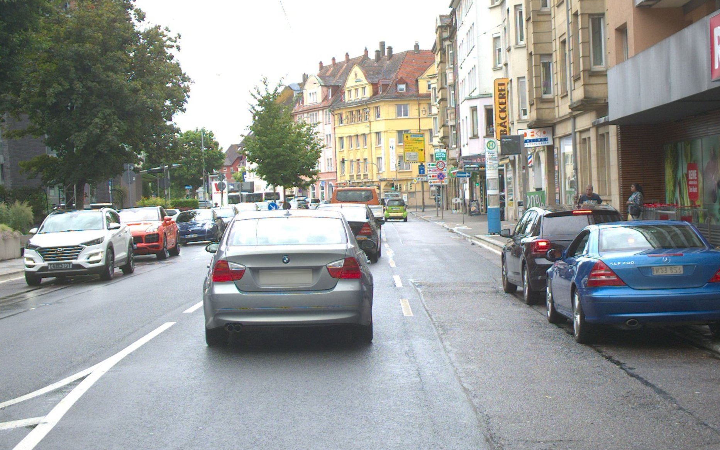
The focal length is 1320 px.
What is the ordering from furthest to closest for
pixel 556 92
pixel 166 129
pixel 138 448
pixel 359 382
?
pixel 166 129, pixel 556 92, pixel 359 382, pixel 138 448

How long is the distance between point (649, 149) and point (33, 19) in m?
28.0

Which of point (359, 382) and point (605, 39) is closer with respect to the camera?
point (359, 382)

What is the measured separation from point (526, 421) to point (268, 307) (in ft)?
13.3

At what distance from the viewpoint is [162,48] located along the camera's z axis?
6012cm

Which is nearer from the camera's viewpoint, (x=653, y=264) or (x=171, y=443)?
(x=171, y=443)

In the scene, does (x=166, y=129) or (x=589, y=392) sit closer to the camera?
(x=589, y=392)

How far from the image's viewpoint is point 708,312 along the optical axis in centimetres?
1333

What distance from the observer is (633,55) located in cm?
3607

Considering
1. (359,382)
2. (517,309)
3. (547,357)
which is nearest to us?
(359,382)

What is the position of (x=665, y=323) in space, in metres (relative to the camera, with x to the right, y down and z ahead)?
(3.10, 0.99, 13.44)

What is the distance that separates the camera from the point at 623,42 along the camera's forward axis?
36672 millimetres

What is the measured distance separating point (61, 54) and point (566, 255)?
152ft

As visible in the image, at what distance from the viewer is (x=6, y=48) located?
52562 mm

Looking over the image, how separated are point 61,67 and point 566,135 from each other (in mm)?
24181

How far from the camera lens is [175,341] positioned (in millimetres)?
14588

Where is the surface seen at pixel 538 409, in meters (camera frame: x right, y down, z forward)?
(1.30, 1.34, 9.65)

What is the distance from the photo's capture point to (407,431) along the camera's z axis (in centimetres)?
868

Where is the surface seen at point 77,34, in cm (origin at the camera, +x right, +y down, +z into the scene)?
(-1231, -827, 5762)

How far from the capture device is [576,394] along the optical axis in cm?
1050

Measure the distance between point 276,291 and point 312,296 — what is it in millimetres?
358

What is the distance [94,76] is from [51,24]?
124 inches

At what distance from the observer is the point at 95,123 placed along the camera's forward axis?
5751cm
